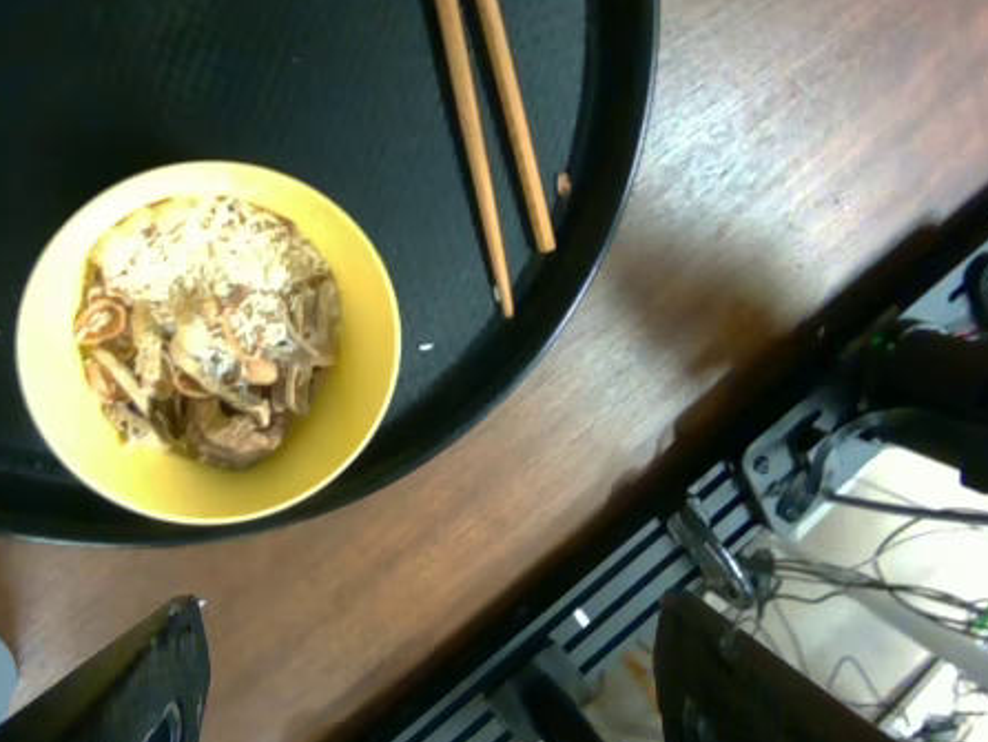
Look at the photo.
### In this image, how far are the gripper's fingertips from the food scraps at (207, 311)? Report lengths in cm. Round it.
19 cm, roughly.

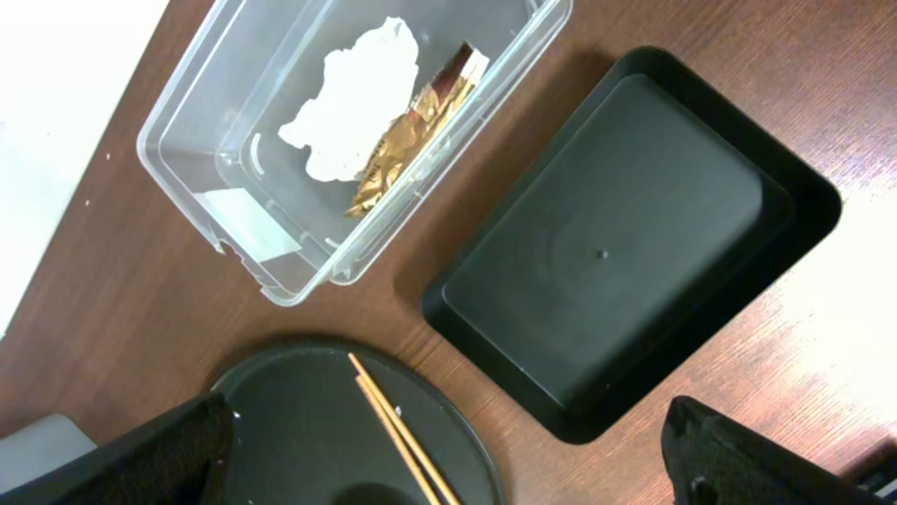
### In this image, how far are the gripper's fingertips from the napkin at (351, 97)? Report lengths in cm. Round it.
32 cm, roughly.

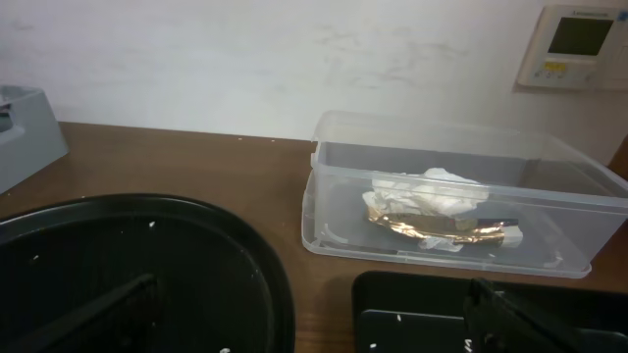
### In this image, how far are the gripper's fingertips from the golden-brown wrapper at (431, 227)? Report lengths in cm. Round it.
29 cm, roughly.

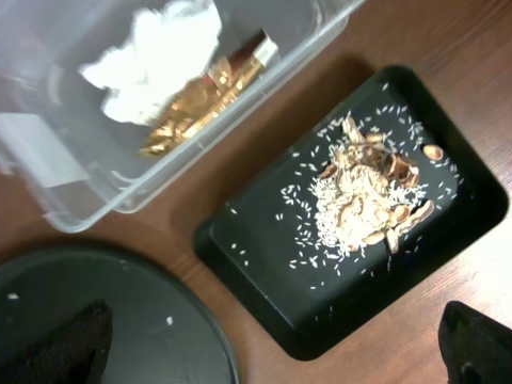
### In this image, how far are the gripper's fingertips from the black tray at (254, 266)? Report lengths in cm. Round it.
30 cm, roughly.

